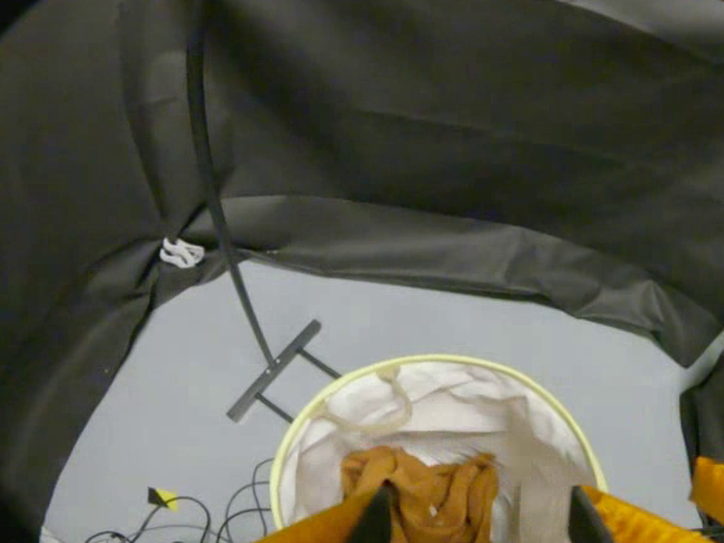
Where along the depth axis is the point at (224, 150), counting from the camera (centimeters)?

Around 78.5cm.

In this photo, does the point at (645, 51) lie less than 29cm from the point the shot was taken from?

No

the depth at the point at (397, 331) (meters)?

Roughly 0.895m.

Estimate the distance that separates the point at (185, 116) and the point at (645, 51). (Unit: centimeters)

Straight line: 80.3cm.

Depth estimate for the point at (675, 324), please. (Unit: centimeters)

72.6cm, roughly.

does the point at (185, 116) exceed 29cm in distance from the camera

Yes

